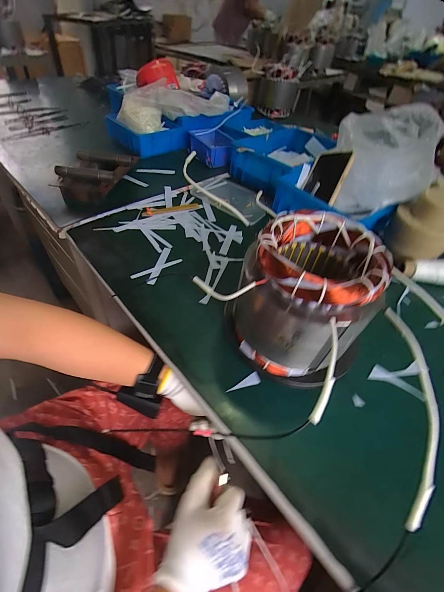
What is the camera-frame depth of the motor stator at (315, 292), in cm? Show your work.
Edge pixels: (309, 210), (309, 375)
Physical size across the view ~ 20.4 cm
Size in the image = 375 - 210 = 165 px
Focal length ~ 270 px
Depth = focal length * physical size / size in the image = 270 * 20.4 / 165 = 33.4 cm
